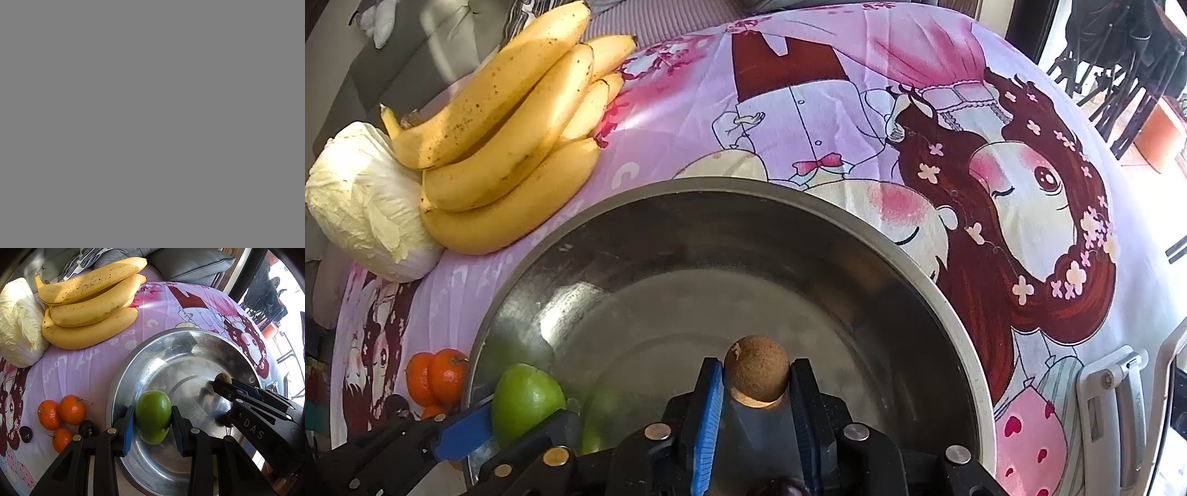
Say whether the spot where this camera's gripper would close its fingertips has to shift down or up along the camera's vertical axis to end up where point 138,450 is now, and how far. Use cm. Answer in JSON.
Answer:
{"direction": "down", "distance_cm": 4.6}

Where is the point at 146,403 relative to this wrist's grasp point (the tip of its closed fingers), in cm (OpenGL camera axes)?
(-0.5, 1.3, 2.8)

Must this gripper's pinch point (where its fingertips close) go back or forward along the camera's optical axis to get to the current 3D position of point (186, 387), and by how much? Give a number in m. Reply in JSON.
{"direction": "forward", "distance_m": 0.023}

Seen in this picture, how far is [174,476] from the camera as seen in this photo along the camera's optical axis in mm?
108

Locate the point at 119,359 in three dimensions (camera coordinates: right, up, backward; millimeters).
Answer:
(-44, 27, -156)

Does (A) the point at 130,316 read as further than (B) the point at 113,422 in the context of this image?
Yes

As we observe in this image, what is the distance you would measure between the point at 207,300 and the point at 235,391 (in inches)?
10.99

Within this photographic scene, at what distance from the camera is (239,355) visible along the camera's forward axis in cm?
14.8

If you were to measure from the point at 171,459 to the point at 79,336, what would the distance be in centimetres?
20.9

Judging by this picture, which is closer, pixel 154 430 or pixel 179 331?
pixel 154 430

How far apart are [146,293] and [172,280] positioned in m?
0.15

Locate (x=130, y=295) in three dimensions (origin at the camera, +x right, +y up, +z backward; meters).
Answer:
(-0.033, 0.130, -0.145)

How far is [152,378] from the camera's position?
0.484ft

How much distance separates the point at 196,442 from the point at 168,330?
12.7cm

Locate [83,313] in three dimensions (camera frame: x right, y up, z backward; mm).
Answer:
(-91, 87, -118)

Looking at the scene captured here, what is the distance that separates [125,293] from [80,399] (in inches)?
6.34

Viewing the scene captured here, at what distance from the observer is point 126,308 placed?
0.17 meters

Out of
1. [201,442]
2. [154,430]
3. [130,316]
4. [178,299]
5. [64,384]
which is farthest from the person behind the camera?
[178,299]

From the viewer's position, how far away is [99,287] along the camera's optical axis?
11.4cm

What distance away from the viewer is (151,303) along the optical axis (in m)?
0.21

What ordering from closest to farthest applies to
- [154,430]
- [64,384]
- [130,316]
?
[154,430]
[64,384]
[130,316]

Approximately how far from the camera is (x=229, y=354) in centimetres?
15.5

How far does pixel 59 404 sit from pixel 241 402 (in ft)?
0.61

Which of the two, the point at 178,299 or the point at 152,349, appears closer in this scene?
the point at 152,349

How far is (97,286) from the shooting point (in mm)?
111

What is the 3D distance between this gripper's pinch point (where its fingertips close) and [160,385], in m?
0.04

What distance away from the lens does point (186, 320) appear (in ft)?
0.65
